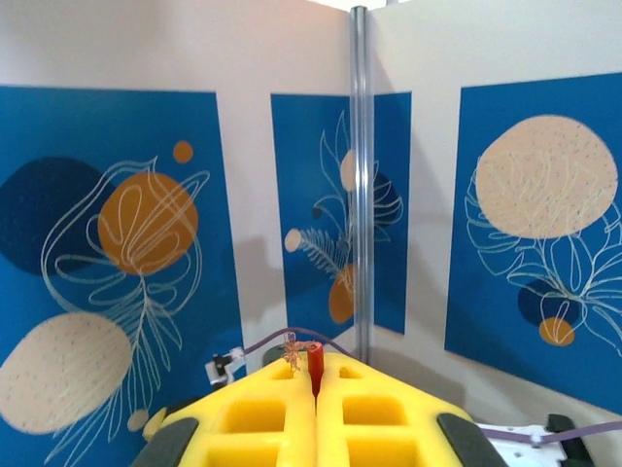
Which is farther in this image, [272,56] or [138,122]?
[272,56]

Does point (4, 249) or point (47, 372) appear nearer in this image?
point (4, 249)

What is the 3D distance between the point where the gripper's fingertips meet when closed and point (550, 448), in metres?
0.411

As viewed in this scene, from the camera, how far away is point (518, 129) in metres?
0.732

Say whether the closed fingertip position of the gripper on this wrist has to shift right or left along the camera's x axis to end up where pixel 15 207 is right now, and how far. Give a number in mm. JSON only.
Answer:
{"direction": "left", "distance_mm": 373}

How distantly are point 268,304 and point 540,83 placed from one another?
678 mm

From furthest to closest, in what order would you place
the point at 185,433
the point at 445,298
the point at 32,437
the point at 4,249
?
the point at 445,298
the point at 32,437
the point at 4,249
the point at 185,433

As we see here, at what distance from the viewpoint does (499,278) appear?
2.688 ft

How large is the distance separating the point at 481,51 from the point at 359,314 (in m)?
0.705

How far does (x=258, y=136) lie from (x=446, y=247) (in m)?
0.493

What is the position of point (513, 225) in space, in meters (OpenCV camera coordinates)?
(0.413, -0.016, 0.777)

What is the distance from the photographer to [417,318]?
38.64 inches

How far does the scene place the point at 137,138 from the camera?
572 mm

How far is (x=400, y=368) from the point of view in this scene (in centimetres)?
105.4

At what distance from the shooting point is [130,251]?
58.9cm

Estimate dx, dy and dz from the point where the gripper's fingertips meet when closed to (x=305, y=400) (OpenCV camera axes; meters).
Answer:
(-0.003, -0.004, -0.024)

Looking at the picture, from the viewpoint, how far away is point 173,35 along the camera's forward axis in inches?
23.14

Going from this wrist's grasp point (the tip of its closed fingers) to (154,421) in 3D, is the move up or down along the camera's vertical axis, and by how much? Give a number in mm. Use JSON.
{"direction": "down", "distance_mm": 196}

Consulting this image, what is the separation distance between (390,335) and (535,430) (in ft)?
2.158

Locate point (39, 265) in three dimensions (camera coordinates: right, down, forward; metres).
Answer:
(-0.361, 0.043, 0.502)

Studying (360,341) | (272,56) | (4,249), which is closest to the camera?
(4,249)

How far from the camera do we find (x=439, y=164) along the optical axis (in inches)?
33.57

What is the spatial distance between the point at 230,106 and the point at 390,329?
0.709m

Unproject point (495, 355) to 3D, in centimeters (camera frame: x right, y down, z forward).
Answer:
(41.7, 27.8, 86.2)

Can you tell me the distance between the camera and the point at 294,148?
2.669 ft

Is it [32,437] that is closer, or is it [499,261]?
[32,437]

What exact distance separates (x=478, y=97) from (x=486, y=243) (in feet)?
0.996
